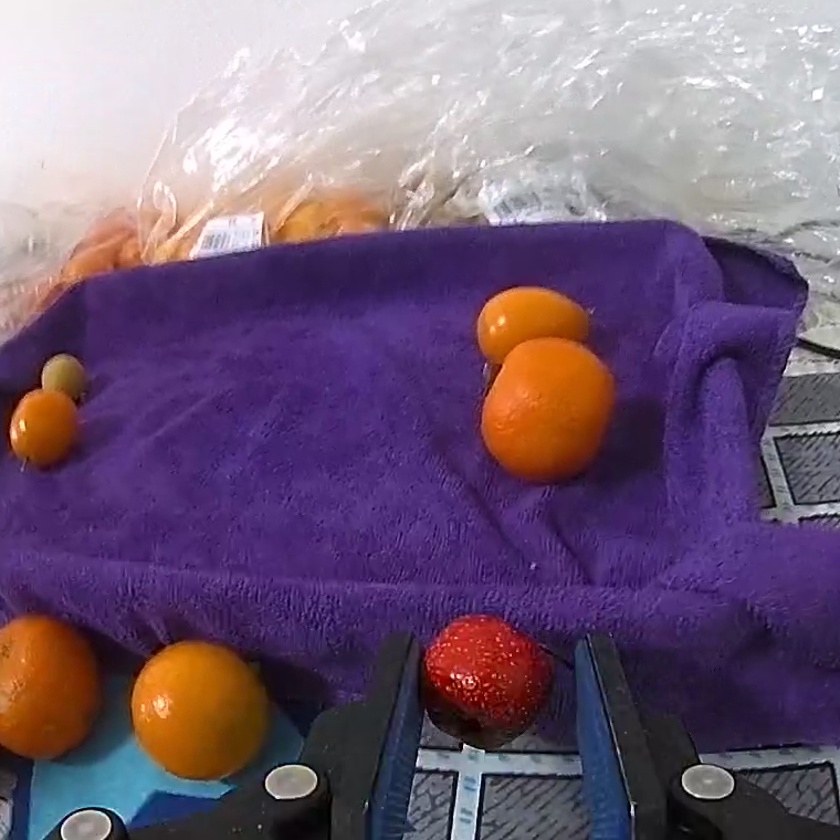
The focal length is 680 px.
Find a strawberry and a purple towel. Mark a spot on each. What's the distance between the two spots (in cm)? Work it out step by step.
Strawberry: pixel (486, 680), depth ≈ 10.5 cm
Purple towel: pixel (321, 503), depth ≈ 21.1 cm
Difference in the image plane ≈ 6.0 cm
Depth difference = 21.1 - 10.5 = 10.6 cm
Straight-line distance = √(difference in the image plane² + depth difference²) = √(6.0² + 10.6²) = 12.2 cm
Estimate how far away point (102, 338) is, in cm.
31.8
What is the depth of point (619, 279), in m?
0.276
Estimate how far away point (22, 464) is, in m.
0.252
